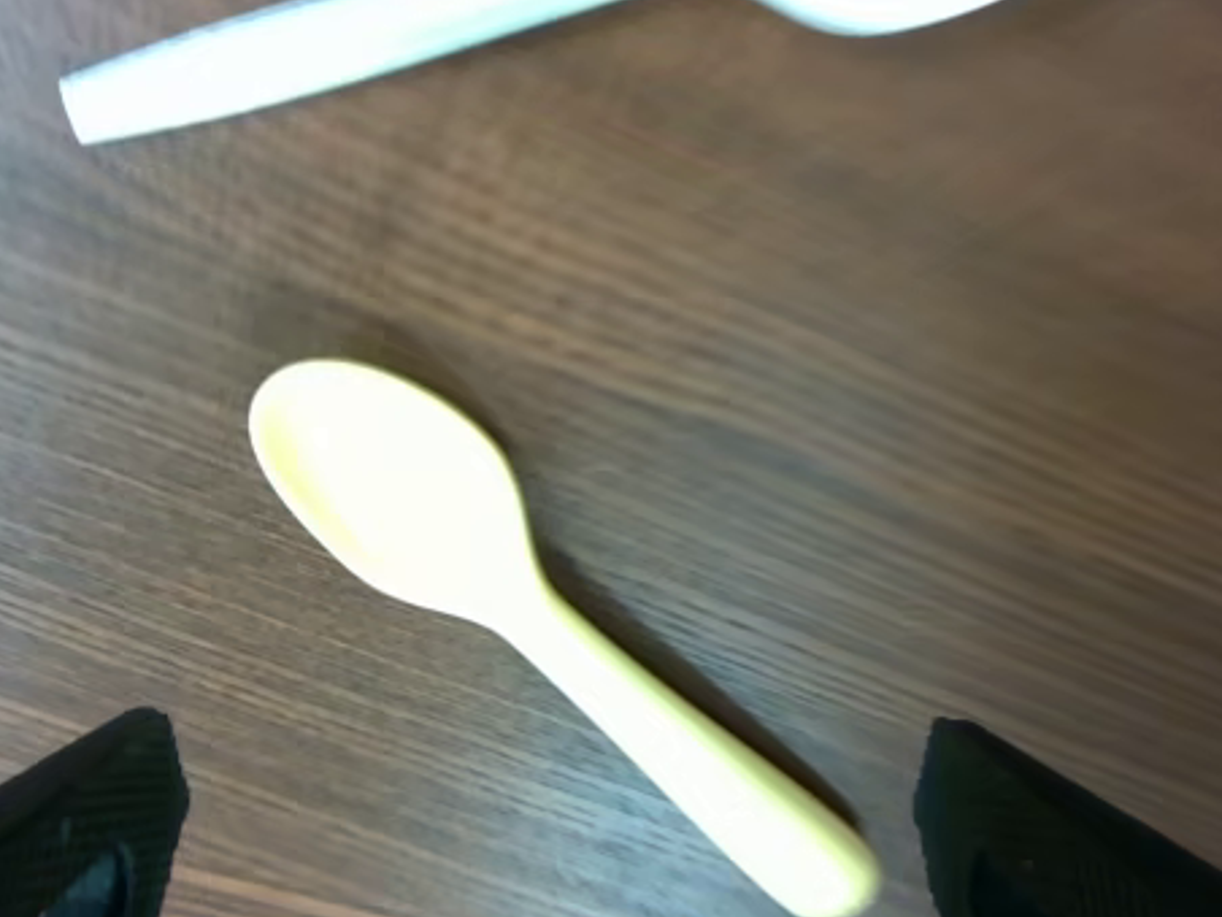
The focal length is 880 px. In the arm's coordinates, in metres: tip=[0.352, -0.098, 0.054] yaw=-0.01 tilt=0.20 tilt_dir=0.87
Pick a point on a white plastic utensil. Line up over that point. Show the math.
White plastic utensil: at (390, 477)
Spot straight below the gripper: (506, 546)
Offset right in the picture ~ -0.019 m
Offset up in the picture ~ 0.013 m
Picture right, in the arm's axes = (cos(yaw), sin(yaw)) = (cos(-0.01), sin(-0.01)) = (1.000, -0.010)
Picture up, in the arm's axes = (-sin(yaw), cos(yaw)) = (0.010, 1.000)
Move = offset right * picture right + offset up * picture up = -0.019 * (1.000, -0.010) + 0.013 * (0.010, 1.000) = (-0.019, 0.013) m
Target = tip + move = (0.352, -0.098) + (-0.019, 0.013) = (0.333, -0.085) m
Distance to move = sqrt((-0.019)**2 + 0.013**2) = 0.023 m
Lined up to begin with (within 0.02 m)? 0.023 >= 0.02, so no
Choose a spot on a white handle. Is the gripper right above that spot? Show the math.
White handle: at (801, 853)
Spot straight below the gripper: (506, 546)
Offset right in the picture ~ 0.059 m
Offset up in the picture ~ -0.070 m
Picture right, in the arm's axes = (cos(yaw), sin(yaw)) = (cos(-0.01), sin(-0.01)) = (1.000, -0.010)
Picture up, in the arm's axes = (-sin(yaw), cos(yaw)) = (0.010, 1.000)
Move = offset right * picture right + offset up * picture up = 0.059 * (1.000, -0.010) + (-0.070) * (0.010, 1.000) = (0.058, -0.071) m
Target = tip + move = (0.352, -0.098) + (0.058, -0.071) = (0.410, -0.169) m
Distance to move = sqrt(0.058**2 + (-0.071)**2) = 0.092 m
Lined up (within 0.02 m)? 0.092 >= 0.02, so no
